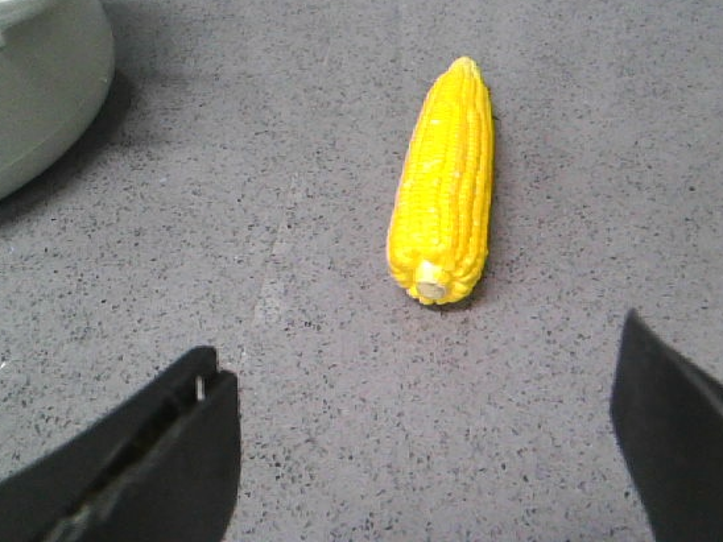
how much to move the arm left or right and up or down so it lines up with the pot handle at (19,4)
Use inches.
=> Translate 7.4 inches to the left and 2.1 inches up.
Give me the side offset to the corn at (441,215), measured from the fingertips. Use inches.
=> From here, 0.4 inches to the right.
Please estimate how far the corn at (441,215) lies ahead of the gripper tips along its pointing axis. Use inches.
=> About 7.7 inches, forward only.
Estimate how much forward motion is left before the fingertips draw even with the pot handle at (19,4). Use inches.
=> Close to 8.9 inches.
